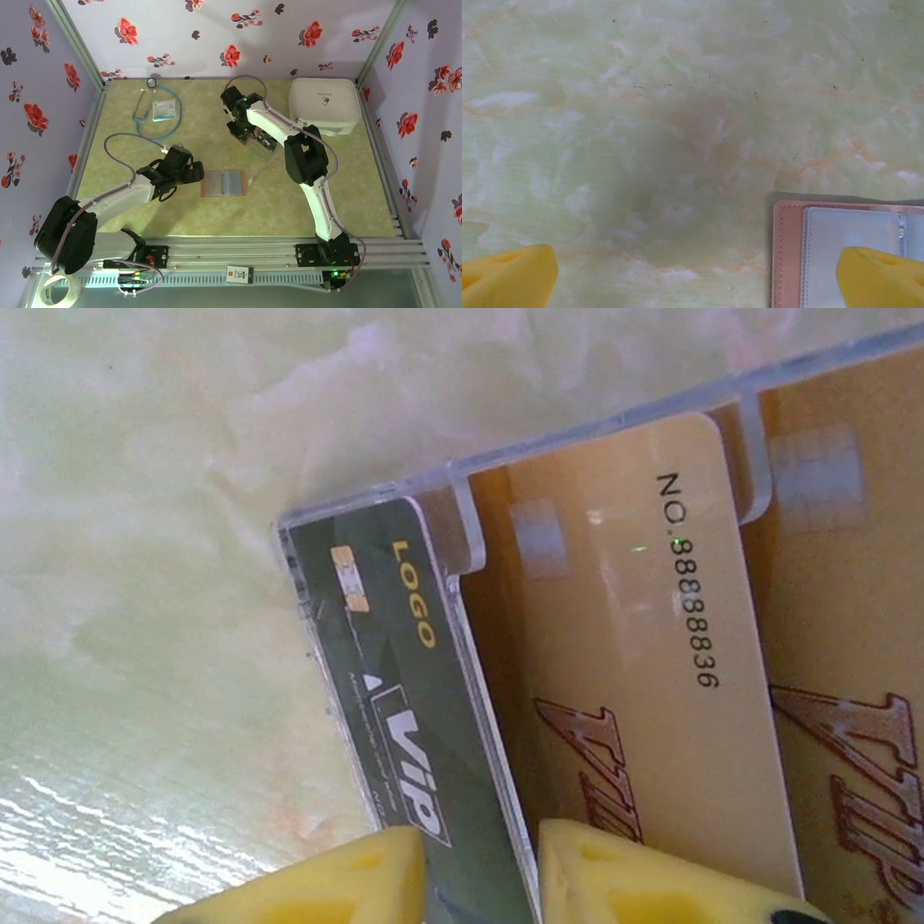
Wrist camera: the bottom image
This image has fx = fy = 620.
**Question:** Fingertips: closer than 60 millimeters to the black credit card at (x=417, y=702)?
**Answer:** yes

